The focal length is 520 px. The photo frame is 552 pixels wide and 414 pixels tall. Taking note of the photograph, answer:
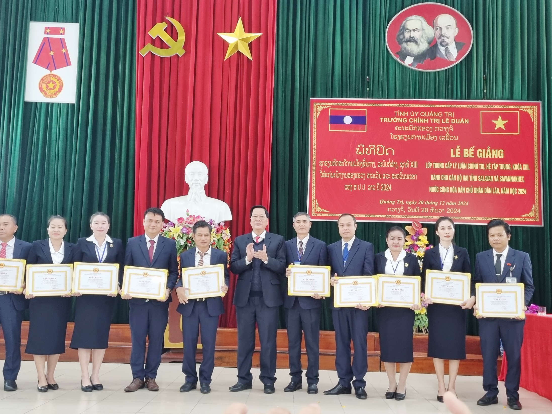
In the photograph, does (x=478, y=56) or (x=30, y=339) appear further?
(x=478, y=56)

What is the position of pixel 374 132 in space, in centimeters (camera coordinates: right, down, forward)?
(116, -88, 615)

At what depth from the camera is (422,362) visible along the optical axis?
5.26 metres

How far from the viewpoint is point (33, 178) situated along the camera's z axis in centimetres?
637

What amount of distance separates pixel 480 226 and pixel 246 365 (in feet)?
11.4

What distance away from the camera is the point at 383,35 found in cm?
632

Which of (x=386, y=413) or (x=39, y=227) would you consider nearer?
(x=386, y=413)

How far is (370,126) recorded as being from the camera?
243 inches

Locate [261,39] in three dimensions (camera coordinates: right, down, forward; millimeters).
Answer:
(-170, -2020, 6292)

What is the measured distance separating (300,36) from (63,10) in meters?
2.99

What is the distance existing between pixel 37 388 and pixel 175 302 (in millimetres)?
1662

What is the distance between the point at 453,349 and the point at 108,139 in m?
4.57

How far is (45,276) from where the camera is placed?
3874 millimetres

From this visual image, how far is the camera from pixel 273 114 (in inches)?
248

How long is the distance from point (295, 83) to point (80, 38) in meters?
2.73

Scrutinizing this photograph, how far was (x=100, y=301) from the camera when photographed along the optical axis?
397 centimetres

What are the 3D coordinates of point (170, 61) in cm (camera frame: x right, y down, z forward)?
(-129, -178, 635)

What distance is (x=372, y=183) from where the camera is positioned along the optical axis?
6101 millimetres

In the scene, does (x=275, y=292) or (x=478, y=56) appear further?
(x=478, y=56)

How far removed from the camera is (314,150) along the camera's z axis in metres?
6.14

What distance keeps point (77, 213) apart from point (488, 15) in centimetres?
549
